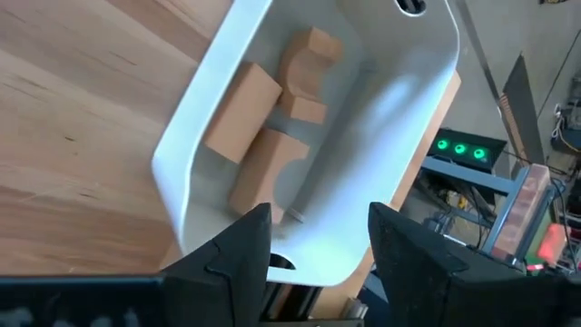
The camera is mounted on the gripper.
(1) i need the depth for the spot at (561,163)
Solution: Around 388.5 cm.
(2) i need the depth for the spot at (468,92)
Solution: Around 241.0 cm.
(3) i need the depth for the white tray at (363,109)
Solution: Around 25.3 cm.
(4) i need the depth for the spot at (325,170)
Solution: Around 25.9 cm.
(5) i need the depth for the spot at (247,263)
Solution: Around 7.1 cm.
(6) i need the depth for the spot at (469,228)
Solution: Around 233.9 cm.
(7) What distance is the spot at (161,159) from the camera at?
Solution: It's about 16.6 cm away.
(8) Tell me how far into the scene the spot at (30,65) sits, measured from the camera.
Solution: Around 13.6 cm.
